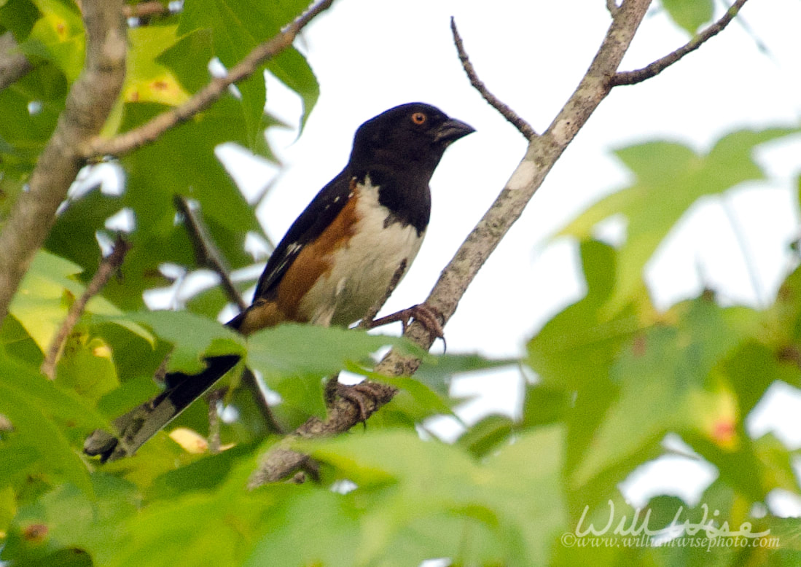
closer to viewer the green leaf at x=670, y=387 vs the yellowing leaf at x=57, y=300	the green leaf
